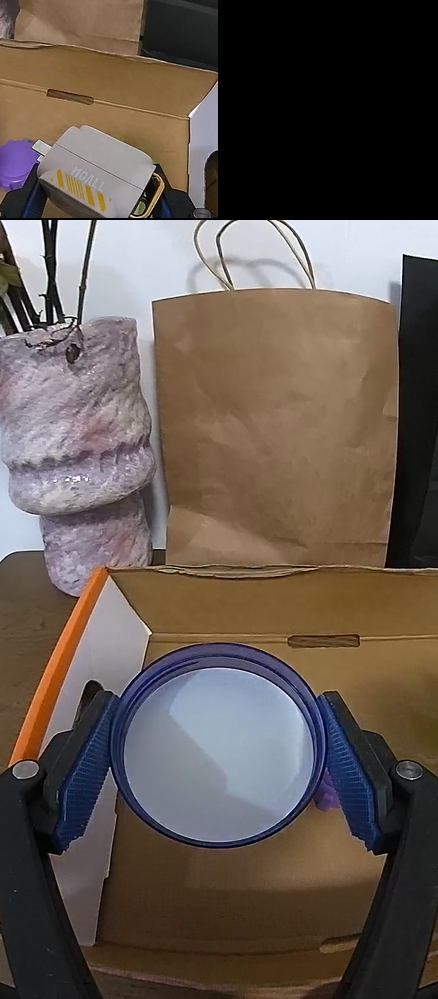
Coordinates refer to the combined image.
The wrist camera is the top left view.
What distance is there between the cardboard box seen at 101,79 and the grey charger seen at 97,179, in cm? 17.8 centimetres
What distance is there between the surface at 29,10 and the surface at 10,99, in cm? 15.1 centimetres
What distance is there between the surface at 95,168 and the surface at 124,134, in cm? 15.5 centimetres
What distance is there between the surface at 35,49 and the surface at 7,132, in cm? 9.5 centimetres
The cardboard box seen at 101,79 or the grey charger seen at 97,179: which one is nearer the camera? the grey charger
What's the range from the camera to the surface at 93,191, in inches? 3.4 inches
